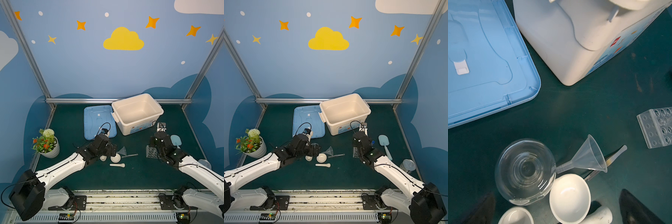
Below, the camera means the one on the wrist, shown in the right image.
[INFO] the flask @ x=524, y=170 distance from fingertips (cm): 6.8
